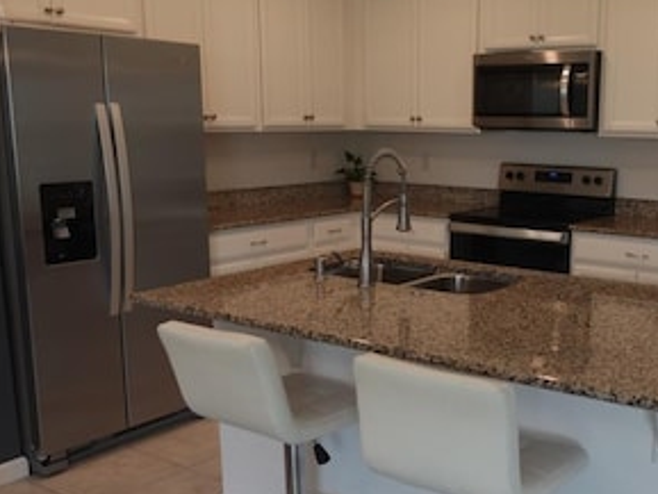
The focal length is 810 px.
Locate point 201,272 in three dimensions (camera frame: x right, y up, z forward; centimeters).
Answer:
(-58, -12, 387)

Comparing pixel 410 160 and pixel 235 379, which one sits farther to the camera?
pixel 410 160

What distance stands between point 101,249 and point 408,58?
2283 millimetres

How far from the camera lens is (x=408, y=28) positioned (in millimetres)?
4824

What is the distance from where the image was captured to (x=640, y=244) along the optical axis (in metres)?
3.77

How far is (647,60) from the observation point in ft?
12.9

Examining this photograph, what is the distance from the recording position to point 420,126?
191 inches

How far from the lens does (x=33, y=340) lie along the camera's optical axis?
10.9 ft

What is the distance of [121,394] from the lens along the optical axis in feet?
11.9

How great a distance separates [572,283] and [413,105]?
8.40 ft

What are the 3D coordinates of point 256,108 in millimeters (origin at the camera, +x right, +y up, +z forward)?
(-380, 756, 4553)

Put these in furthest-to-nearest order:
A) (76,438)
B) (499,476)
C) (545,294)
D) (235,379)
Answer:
(76,438) → (545,294) → (235,379) → (499,476)

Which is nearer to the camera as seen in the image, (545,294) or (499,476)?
(499,476)

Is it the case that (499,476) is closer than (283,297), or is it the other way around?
(499,476)

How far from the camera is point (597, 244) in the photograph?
3.90 m

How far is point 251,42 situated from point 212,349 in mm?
2836

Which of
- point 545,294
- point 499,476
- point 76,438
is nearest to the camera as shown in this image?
point 499,476

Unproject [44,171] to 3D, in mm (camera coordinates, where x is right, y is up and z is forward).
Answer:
(-1053, 279, 3256)

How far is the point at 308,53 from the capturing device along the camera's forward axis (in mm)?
4797

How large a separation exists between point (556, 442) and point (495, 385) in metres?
0.47

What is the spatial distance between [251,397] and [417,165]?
3.58m

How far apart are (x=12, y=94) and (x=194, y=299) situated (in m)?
1.25

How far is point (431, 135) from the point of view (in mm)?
5228
